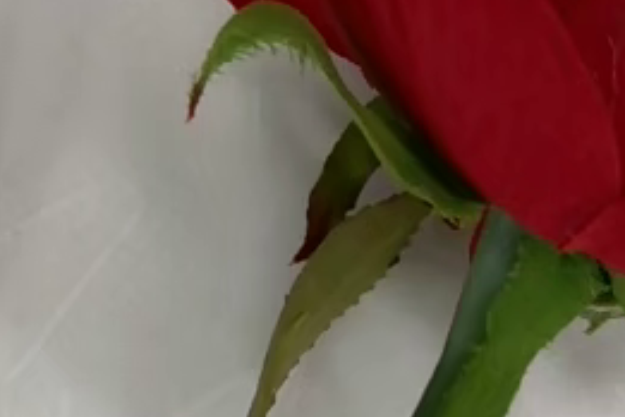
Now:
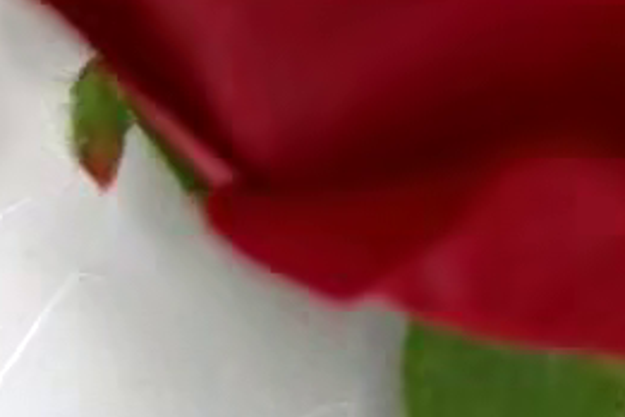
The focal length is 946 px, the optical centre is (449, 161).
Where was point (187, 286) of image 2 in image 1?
[189, 263]
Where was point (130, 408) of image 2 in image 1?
[144, 353]
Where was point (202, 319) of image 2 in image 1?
[199, 288]
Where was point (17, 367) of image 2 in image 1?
[63, 322]
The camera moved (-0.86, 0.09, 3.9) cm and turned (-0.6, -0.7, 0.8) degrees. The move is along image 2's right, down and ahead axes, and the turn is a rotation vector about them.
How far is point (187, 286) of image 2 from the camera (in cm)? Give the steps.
Same point in image 1: (189, 263)
Lens distortion: small
With the camera's turn undone = (189, 263) rotated by (0.6, 0.7, -0.8) degrees = (203, 256)
Parallax in y = 256 − 286 = -30 px
Pixels from centre = 256 − 161 = 95 px
Depth = (focal length × move down − pixels from centre × move ahead) / parallax = (946 × 0.09 − 95 × 3.9) / (-30) = (85.14 − 370.5) / (-30) = -285.36 / (-30) = 9.5 cm
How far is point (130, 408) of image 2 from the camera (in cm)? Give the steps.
Same point in image 1: (144, 353)
Lens distortion: small
With the camera's turn undone = (144, 353) rotated by (0.6, 0.7, -0.8) degrees = (160, 346)
Parallax in y = 346 − 408 = -62 px
Pixels from centre = 346 − 161 = 185 px
Depth = (focal length × move down − pixels from centre × move ahead) / parallax = (946 × 0.09 − 185 × 3.9) / (-62) = (85.14 − 721.5) / (-62) = -636.36 / (-62) = 10.3 cm
